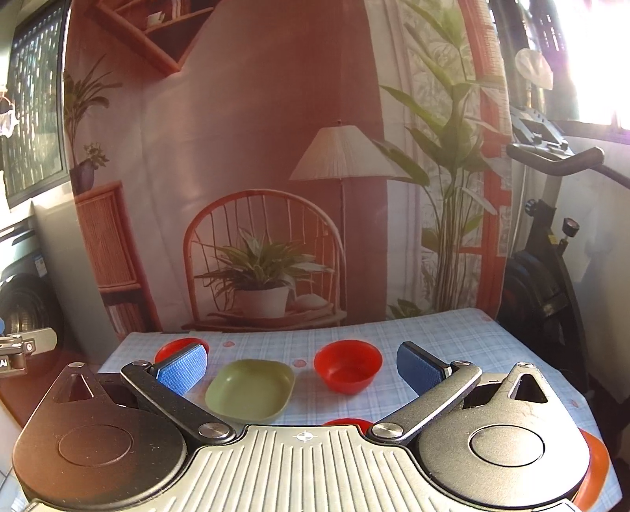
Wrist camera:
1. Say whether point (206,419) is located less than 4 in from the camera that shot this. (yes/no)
yes
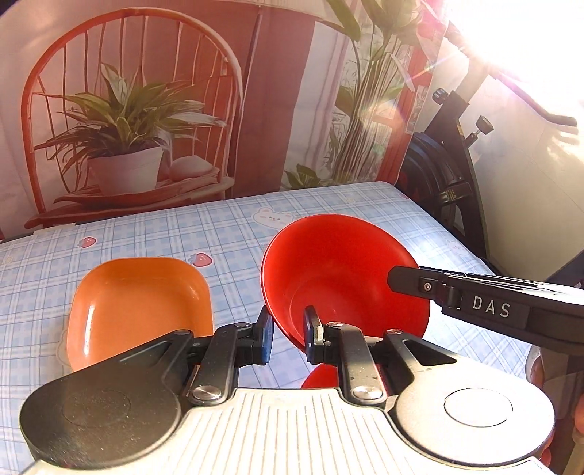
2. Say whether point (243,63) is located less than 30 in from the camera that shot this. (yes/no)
yes
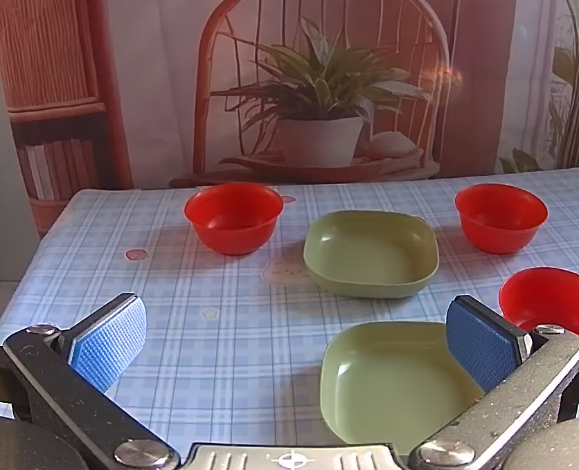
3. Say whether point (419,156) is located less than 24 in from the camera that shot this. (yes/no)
no
